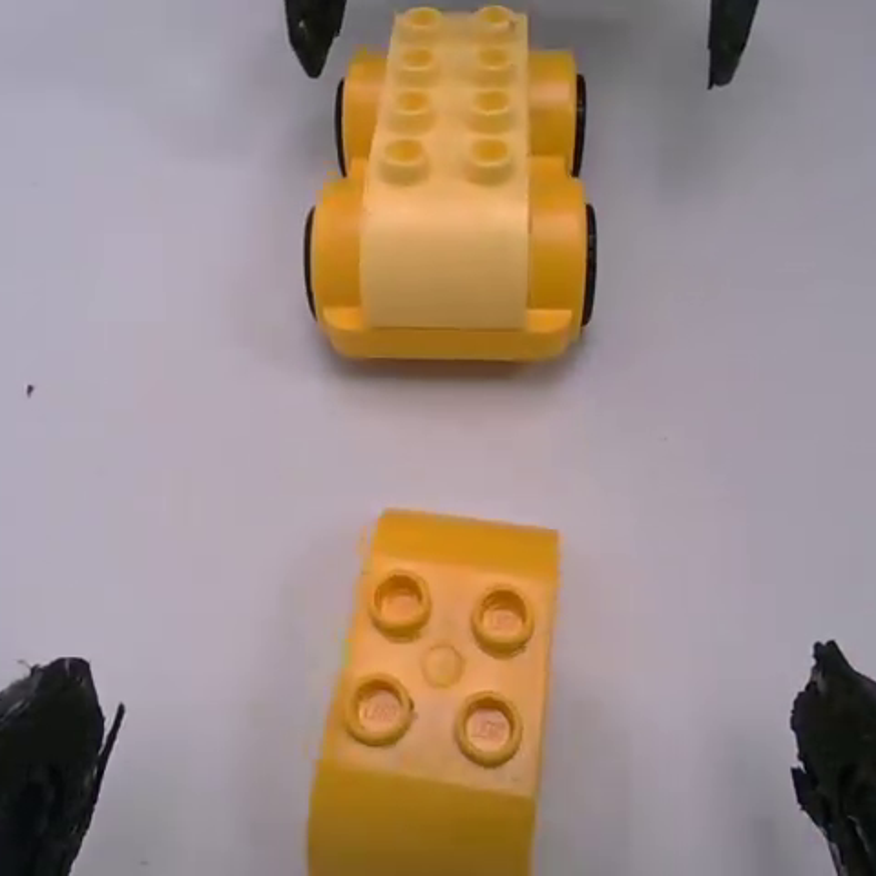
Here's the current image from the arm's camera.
1. distance camera the rounded yellow block at (444, 685)
In millimeters, please. Answer in JSON.
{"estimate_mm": 101}
